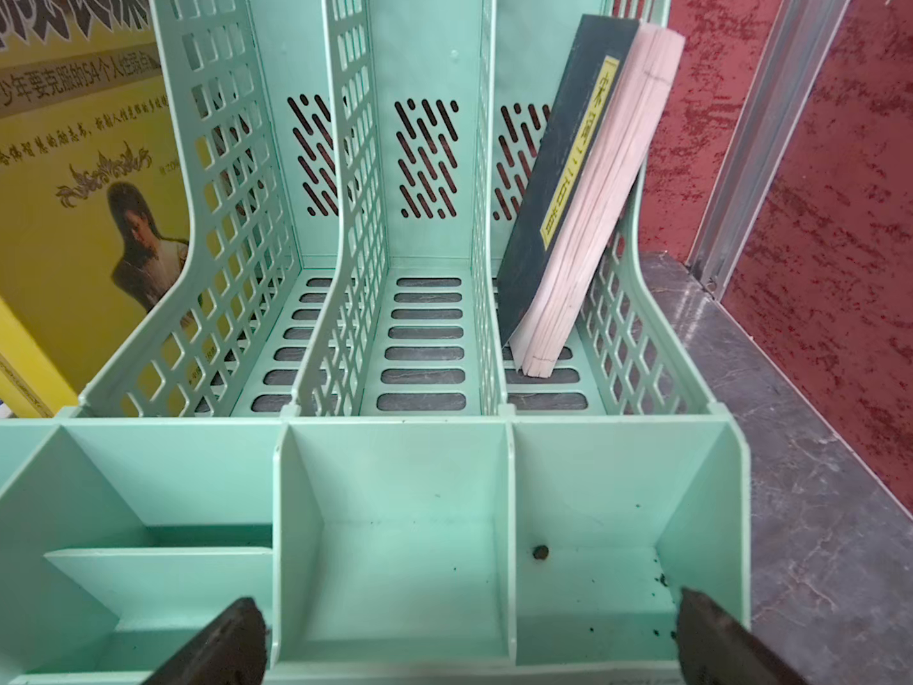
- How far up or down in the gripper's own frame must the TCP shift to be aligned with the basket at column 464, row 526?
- It's 2.1 inches down.
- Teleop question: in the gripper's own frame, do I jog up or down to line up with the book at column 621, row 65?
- Move the gripper up.
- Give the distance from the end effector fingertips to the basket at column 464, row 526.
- My estimate: 3.9 inches.
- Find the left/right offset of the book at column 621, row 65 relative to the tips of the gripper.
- Probably 2.9 inches right.
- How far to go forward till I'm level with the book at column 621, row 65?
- Approx. 7.1 inches.
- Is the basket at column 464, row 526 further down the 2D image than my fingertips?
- No.
